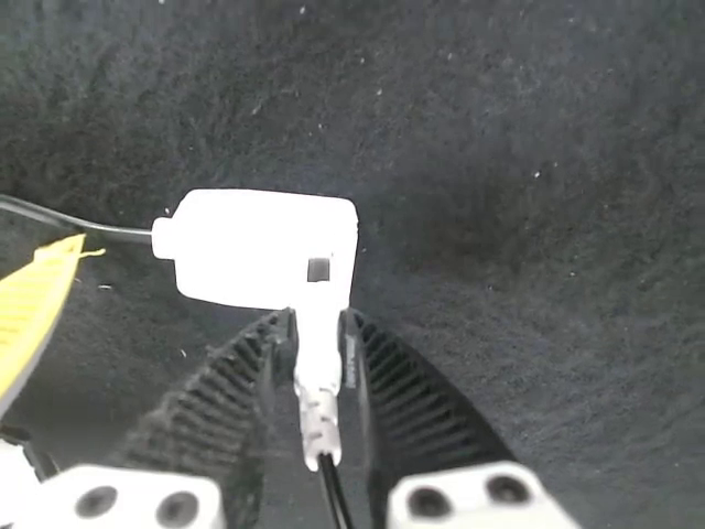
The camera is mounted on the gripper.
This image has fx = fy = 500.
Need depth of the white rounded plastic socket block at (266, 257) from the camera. 13.9 cm
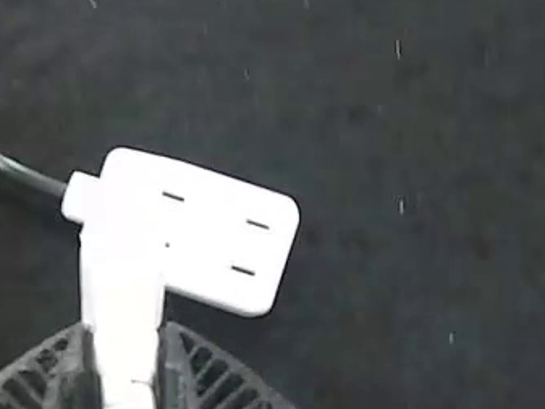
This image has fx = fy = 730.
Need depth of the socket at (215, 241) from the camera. 17.1 cm
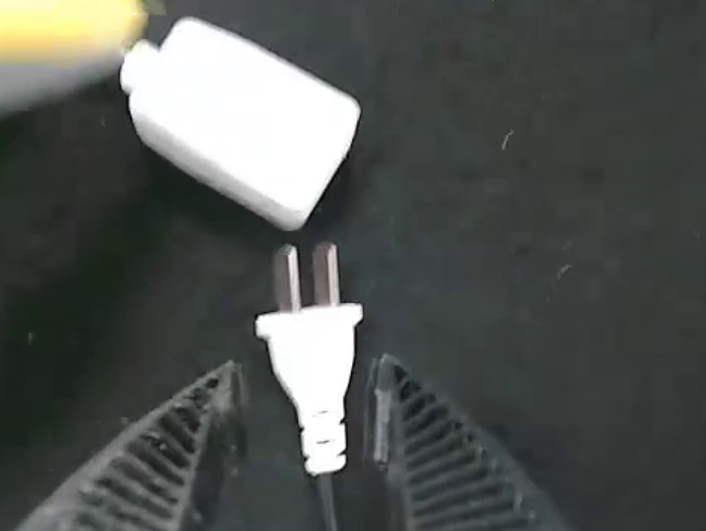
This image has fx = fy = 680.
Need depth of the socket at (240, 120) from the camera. 15.2 cm
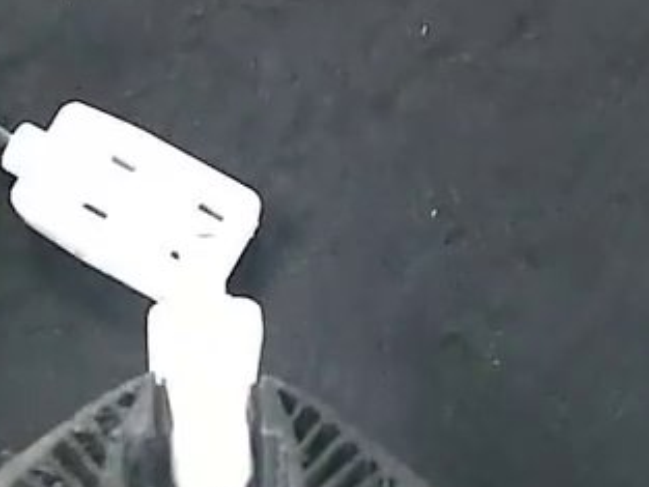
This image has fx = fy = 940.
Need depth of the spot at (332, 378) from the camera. 21.0 cm
